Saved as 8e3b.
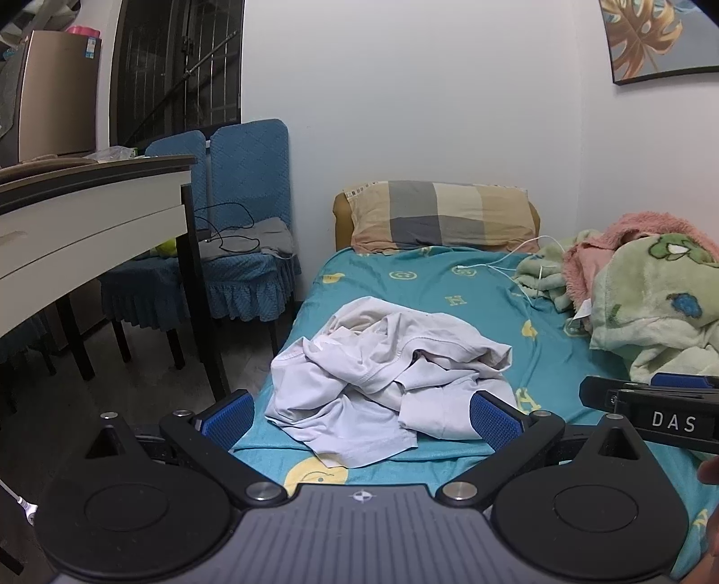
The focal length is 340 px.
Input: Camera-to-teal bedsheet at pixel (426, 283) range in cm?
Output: That's 84 cm.
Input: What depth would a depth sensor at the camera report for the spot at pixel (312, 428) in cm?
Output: 38 cm.
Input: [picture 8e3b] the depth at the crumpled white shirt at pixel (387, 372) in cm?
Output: The crumpled white shirt at pixel (387, 372) sits about 41 cm away.
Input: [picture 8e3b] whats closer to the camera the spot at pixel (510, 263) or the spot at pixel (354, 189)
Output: The spot at pixel (510, 263) is the nearer one.
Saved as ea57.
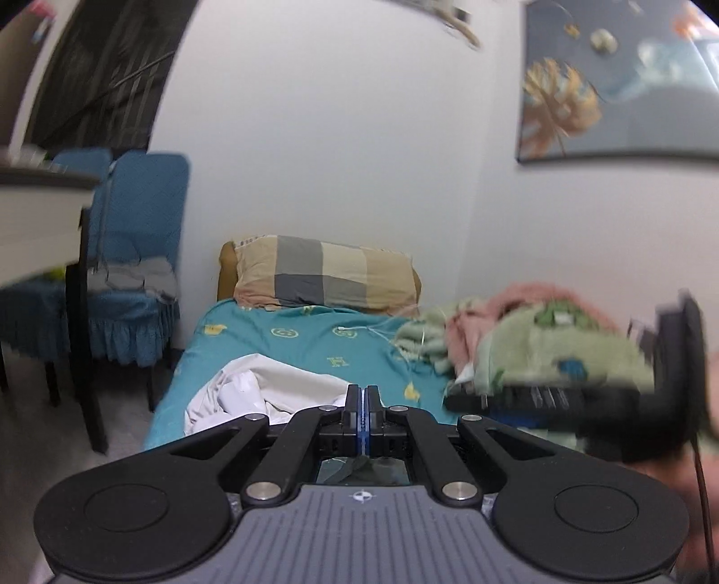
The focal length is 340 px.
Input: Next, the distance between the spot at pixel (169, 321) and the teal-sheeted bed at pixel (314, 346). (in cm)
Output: 64 cm
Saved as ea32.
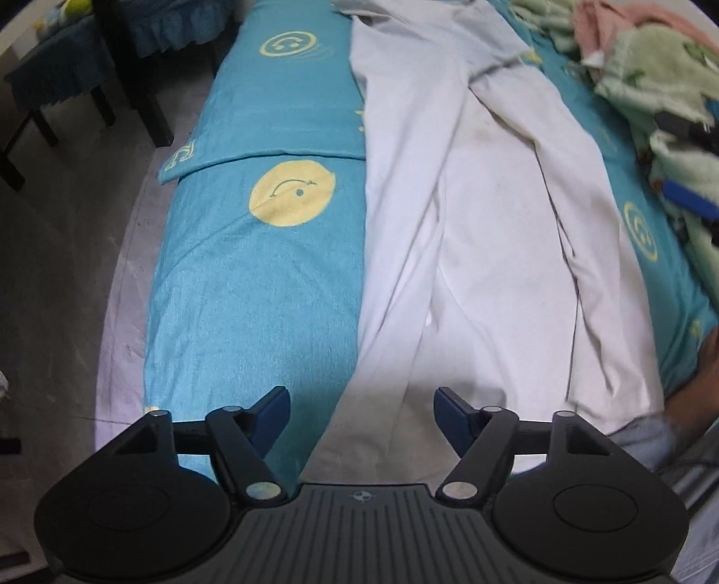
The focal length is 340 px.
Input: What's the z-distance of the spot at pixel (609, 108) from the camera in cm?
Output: 40 cm, roughly.
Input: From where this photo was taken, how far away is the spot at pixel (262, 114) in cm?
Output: 28 cm.
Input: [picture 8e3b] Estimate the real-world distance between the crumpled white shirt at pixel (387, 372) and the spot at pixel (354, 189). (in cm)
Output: ~102 cm
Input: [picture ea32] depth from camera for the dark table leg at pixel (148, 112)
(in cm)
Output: The camera is 62 cm from the dark table leg at pixel (148, 112).
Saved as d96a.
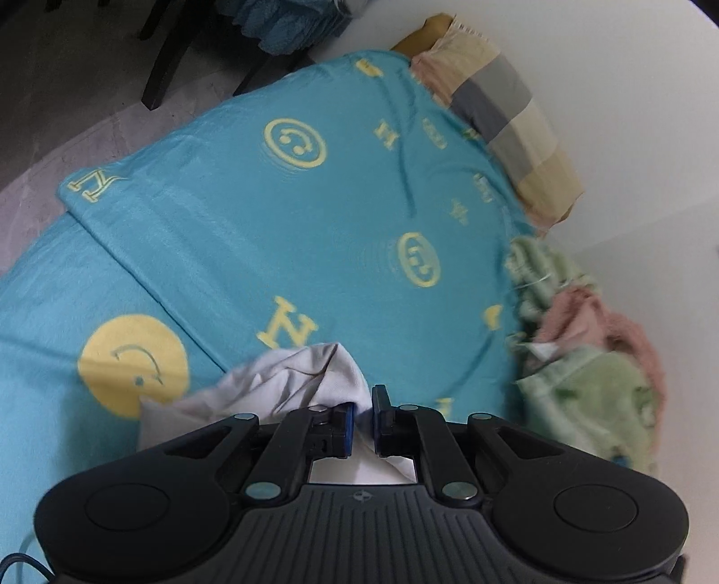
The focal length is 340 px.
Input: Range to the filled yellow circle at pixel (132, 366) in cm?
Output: The filled yellow circle at pixel (132, 366) sits about 16 cm away.
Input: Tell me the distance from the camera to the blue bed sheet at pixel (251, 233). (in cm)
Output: Looks like 25 cm.
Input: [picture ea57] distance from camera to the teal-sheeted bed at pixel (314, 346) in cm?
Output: The camera is 84 cm from the teal-sheeted bed at pixel (314, 346).
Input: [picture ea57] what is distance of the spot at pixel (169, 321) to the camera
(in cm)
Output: Approximately 108 cm.
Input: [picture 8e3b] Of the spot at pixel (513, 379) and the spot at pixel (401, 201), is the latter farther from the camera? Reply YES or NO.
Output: YES.
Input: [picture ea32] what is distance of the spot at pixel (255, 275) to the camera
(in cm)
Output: 22 cm from the camera.
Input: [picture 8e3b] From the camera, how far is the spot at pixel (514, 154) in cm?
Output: 122 cm or so.
